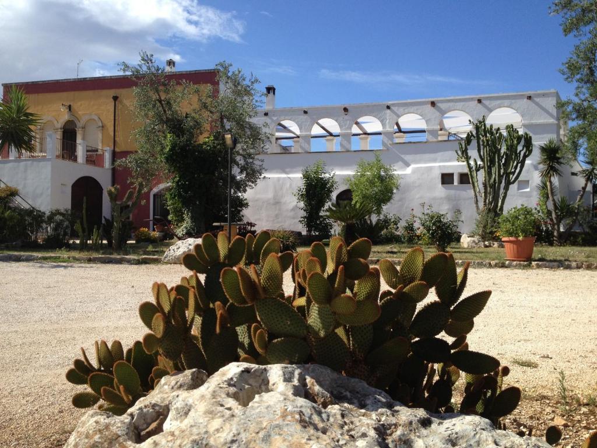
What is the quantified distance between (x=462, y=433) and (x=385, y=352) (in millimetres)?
488

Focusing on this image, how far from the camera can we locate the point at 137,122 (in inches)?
987

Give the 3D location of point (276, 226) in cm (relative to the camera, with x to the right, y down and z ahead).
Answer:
(-102, 12, 2342)

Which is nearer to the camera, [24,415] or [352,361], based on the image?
[352,361]

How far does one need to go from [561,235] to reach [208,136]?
13.4 m

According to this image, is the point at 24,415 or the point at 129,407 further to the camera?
the point at 24,415

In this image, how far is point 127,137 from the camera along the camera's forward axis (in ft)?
83.7

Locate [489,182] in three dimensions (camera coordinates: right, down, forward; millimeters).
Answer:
(6521, -1424, 17688)

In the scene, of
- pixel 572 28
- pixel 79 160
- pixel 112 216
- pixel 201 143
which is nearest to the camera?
pixel 572 28

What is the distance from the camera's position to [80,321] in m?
5.79

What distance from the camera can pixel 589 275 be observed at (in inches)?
409

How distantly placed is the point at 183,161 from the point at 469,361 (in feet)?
56.3

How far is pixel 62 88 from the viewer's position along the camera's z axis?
26.6m

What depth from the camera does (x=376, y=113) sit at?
2270cm

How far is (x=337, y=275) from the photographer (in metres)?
1.78

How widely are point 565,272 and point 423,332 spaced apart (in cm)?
1027

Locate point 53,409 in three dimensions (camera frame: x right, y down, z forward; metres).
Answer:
(-1.45, 1.10, 3.08)

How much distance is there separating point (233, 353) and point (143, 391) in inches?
18.5

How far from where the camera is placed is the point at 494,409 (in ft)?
6.99

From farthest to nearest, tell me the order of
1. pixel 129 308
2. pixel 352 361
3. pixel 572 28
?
pixel 572 28, pixel 129 308, pixel 352 361

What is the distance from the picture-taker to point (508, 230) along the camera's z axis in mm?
12734

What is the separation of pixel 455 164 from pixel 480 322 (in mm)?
16188

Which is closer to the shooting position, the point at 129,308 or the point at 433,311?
the point at 433,311
